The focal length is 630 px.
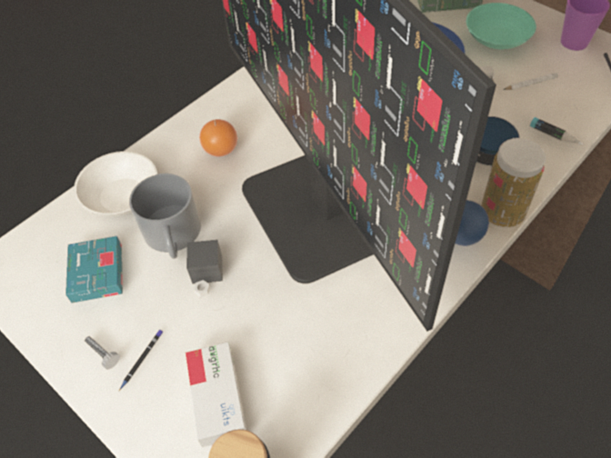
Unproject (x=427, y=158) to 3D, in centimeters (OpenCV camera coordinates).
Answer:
(10.5, -6.1, 53.7)

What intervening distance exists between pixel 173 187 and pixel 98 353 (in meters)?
0.264

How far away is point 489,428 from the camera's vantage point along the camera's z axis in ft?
5.186

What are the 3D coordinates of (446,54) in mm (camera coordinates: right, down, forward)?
(101, -125, 447)

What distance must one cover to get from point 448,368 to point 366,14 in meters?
1.318

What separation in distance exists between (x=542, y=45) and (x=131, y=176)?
78.9cm

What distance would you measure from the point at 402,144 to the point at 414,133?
31 mm

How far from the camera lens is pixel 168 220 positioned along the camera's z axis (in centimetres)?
87.3

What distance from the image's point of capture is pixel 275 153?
3.411 ft

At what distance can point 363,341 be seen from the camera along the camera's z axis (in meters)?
0.833

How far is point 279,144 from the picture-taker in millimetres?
1051

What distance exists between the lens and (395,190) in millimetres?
631

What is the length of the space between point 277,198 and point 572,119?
1.718 feet

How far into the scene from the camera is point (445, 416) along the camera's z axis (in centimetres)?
160.4

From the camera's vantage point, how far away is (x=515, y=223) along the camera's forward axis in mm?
916

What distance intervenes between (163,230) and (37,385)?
1071 mm

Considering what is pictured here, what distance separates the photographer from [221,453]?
0.654m

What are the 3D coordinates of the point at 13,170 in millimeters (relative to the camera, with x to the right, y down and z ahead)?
(-1004, -202, 2178)
